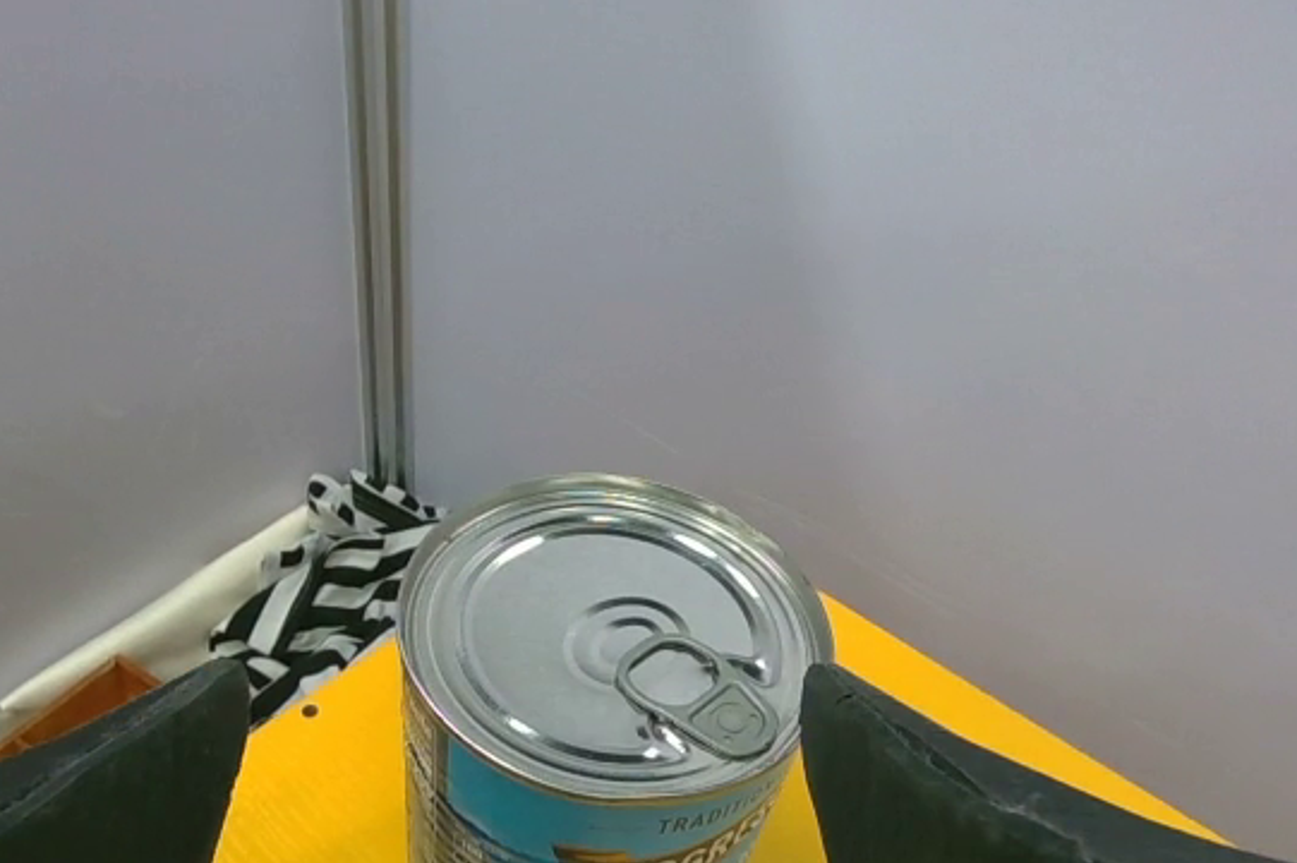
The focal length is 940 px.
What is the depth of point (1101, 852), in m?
0.075
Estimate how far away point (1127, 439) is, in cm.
40.9
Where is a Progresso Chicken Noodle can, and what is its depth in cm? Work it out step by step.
Pixel: (607, 641)
Edges: (406, 689), (764, 820)
Span in the image = √((764 - 406)² + (820 - 689)²) = 381 px
Physical span ≈ 7.2 cm
Depth = focal length · physical span / span in the image = 940 · 7.2 / 381 = 17.8 cm
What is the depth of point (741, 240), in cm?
49.3
